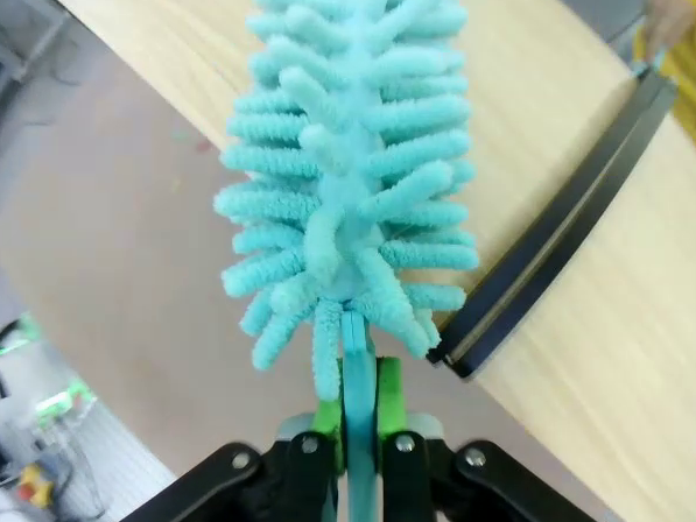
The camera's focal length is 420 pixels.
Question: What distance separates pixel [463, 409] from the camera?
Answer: 528 mm

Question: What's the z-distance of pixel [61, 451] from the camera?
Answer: 697 mm

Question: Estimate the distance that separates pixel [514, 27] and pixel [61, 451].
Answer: 1027 mm

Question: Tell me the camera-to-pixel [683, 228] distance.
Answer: 185 mm

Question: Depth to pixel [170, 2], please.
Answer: 196 mm

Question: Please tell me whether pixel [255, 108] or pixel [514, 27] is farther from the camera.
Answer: pixel [514, 27]

